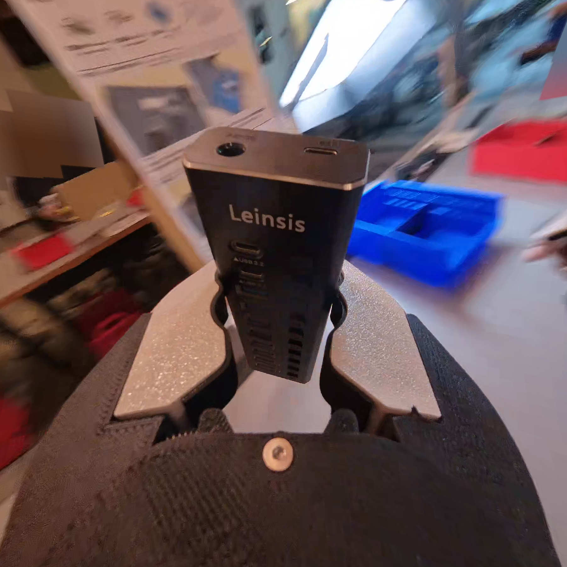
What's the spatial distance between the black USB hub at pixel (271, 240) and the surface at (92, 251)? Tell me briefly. Close to 60.8 inches.
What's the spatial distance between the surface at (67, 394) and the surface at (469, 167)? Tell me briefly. Close to 91.6 inches.
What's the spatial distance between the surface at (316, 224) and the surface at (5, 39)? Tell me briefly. Close to 274.6 inches.
